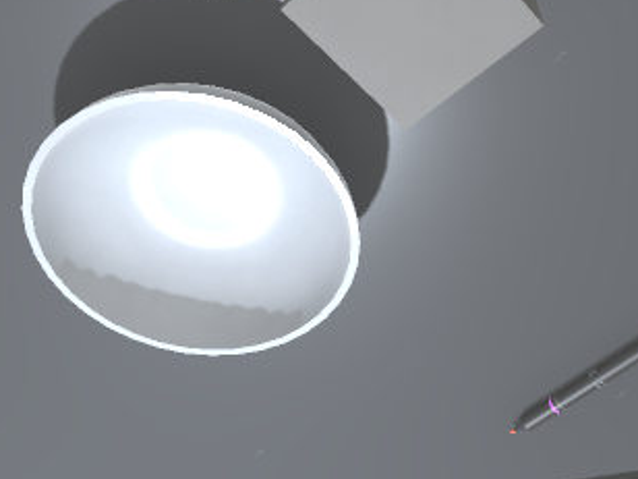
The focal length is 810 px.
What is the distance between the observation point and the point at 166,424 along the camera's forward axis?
411 mm

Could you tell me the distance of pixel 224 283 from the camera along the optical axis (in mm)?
334

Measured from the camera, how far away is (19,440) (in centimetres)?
42.8

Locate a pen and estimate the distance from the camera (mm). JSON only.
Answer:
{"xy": [614, 365], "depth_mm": 349}

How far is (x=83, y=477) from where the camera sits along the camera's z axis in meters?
0.443

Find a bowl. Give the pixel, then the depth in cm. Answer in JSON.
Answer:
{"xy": [191, 218], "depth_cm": 32.5}

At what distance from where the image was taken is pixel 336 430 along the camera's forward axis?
40.3cm
